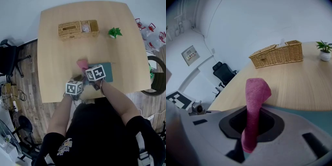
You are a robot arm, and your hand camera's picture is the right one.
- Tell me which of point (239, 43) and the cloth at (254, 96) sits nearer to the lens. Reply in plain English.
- The cloth at (254, 96), it seems.
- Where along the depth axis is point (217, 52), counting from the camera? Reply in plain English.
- It's about 1298 millimeters away.
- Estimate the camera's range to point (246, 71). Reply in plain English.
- It's about 402 millimeters away.
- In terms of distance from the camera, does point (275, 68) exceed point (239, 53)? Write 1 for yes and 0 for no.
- 0
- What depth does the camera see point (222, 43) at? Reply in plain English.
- About 950 millimeters.
